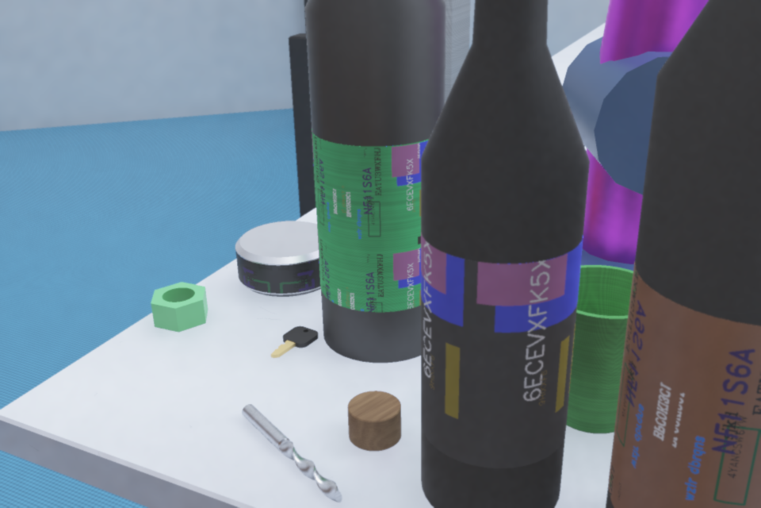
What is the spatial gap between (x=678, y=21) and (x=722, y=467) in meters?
0.336

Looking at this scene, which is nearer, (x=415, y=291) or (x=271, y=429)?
(x=271, y=429)

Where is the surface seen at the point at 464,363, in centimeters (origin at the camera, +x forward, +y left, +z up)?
(37.7, -3.9, -5.1)

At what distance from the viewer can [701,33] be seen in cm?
28.3

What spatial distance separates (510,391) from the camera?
37.7 cm

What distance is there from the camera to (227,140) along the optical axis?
3504 millimetres

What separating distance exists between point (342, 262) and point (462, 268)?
0.621 ft

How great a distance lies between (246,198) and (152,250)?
0.493 metres

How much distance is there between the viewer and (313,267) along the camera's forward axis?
648 millimetres

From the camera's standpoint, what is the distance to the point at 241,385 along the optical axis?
1.767 feet

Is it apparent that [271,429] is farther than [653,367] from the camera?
Yes

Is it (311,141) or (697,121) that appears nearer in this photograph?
(697,121)

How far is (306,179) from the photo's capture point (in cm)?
195.3

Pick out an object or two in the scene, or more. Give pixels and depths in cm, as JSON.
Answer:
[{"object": "cylinder", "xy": [374, 421], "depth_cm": 46.4}]

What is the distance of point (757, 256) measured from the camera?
27.8cm

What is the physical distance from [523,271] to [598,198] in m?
0.284

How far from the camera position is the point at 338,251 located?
1.757 ft

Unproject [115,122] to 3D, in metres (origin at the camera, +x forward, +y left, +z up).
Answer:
(3.823, 1.253, 0.620)
